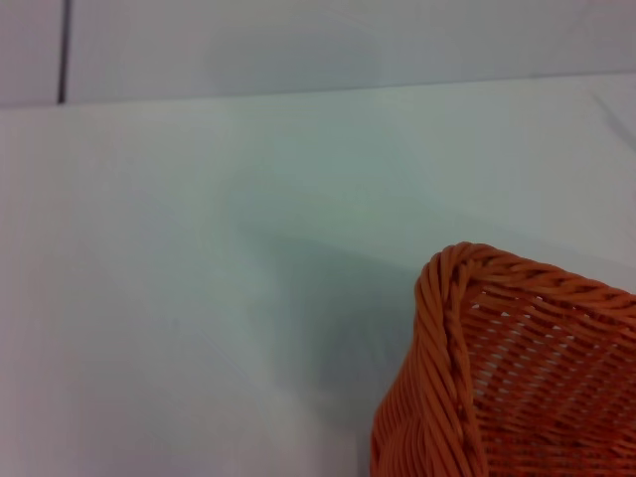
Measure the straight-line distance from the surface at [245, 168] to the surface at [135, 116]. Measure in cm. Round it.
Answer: 7 cm
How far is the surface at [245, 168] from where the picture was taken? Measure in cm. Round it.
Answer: 34 cm
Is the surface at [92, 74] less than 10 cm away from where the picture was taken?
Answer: nope
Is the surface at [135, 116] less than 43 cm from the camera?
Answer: yep
